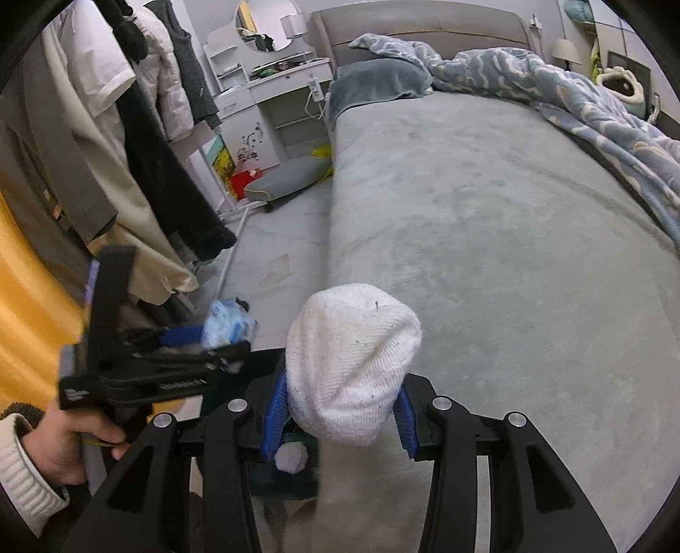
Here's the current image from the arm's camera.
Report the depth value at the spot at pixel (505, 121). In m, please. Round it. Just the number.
0.42
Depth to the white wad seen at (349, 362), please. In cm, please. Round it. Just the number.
9
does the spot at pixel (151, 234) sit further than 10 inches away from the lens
yes
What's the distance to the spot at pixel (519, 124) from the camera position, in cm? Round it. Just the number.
40
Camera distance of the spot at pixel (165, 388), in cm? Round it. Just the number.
13
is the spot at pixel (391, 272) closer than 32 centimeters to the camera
yes
